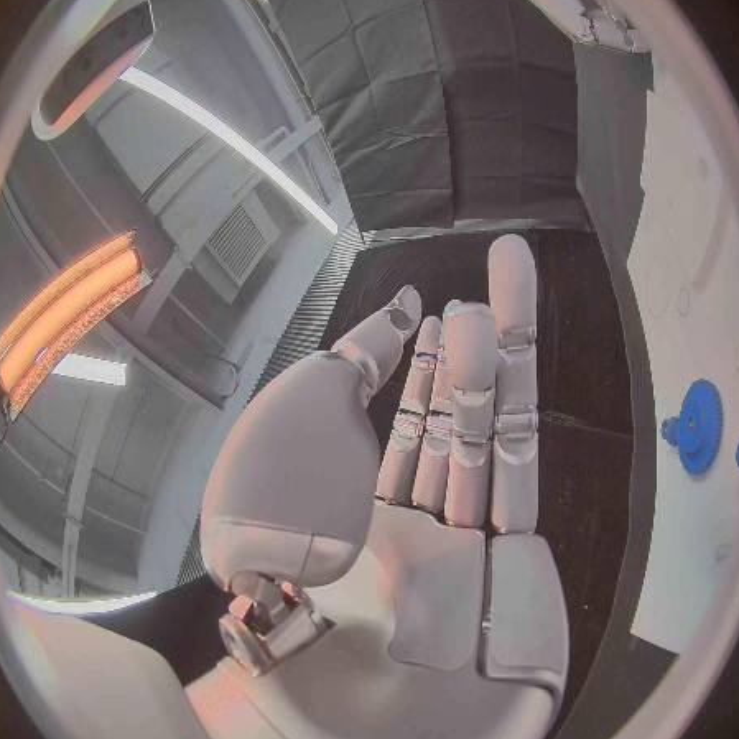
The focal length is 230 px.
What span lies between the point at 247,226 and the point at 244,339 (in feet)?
2.802

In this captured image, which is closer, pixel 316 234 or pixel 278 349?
pixel 278 349

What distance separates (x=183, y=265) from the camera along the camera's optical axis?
1324 millimetres

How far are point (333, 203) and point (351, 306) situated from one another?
1715mm

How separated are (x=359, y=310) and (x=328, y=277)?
43.6cm

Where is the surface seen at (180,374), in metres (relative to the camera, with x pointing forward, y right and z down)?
(1.480, -1.597, 0.024)

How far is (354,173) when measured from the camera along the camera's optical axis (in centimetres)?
105.6

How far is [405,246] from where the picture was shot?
48.57 inches

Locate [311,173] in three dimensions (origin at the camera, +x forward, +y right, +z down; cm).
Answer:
(231.9, -70.6, -194.8)

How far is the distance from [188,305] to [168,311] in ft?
0.620

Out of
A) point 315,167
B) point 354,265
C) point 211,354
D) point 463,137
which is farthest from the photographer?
point 315,167

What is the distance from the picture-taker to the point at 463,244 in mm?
1053

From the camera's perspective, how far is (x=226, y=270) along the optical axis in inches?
67.44

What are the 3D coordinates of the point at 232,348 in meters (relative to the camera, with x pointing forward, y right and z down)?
(1.865, -1.285, -0.168)

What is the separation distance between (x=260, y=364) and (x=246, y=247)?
0.930m

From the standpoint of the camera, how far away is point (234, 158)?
142.5 centimetres

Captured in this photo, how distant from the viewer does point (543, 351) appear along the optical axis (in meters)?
0.710

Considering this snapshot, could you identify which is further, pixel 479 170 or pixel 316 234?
pixel 316 234

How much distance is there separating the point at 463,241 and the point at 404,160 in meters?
0.456

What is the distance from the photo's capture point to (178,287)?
1.470 meters

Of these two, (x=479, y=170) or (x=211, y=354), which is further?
(x=211, y=354)

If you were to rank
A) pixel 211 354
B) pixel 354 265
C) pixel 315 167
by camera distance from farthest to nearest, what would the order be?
pixel 315 167 > pixel 211 354 > pixel 354 265

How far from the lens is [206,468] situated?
1401mm
